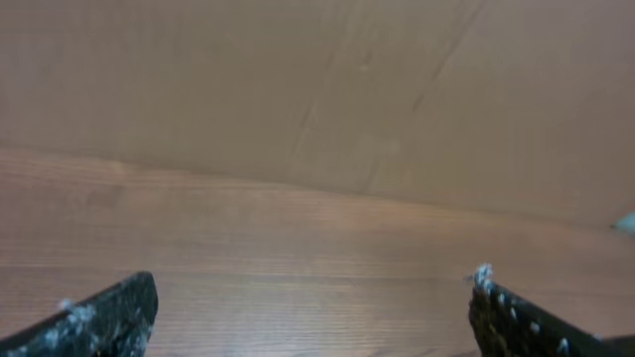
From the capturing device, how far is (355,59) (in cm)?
39.0

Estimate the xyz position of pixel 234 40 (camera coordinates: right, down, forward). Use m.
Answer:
(-0.094, -0.155, 0.357)

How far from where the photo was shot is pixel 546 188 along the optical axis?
62.3 centimetres

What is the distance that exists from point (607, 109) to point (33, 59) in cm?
77.1

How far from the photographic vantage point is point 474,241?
1.878ft

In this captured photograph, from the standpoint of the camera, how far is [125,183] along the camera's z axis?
1.417 feet

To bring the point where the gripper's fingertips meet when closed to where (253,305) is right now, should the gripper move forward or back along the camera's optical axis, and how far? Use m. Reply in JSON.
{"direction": "forward", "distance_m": 0.280}

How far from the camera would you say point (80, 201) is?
39.5cm

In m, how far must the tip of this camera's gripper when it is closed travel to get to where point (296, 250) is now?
0.357

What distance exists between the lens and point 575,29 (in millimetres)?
391

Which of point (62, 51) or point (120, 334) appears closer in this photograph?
point (120, 334)

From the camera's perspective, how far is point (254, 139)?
0.459 m

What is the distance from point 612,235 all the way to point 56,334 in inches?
39.14

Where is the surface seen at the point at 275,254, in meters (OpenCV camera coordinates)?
(-0.059, 0.100, 0.431)

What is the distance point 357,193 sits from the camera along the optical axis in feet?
1.845

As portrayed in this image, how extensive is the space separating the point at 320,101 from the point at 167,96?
0.632 feet

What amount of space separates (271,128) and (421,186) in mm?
291

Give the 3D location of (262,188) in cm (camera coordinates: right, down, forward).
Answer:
(-8.8, 1.5, 50.1)

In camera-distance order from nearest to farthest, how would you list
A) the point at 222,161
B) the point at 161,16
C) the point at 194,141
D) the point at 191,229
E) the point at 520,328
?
the point at 520,328 → the point at 161,16 → the point at 191,229 → the point at 194,141 → the point at 222,161

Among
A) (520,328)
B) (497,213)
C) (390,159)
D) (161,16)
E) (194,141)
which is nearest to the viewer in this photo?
(520,328)

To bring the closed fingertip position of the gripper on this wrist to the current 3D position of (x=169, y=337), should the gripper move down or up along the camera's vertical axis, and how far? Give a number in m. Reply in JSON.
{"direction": "down", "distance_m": 0.128}

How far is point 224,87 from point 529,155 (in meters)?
0.505

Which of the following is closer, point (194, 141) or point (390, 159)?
point (194, 141)

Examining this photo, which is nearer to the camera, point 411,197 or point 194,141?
point 194,141

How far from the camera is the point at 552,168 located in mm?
579

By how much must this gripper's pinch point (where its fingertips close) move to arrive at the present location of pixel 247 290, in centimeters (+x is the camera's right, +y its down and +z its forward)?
(-8.5, 9.9, 29.1)

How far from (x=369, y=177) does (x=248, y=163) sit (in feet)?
0.653
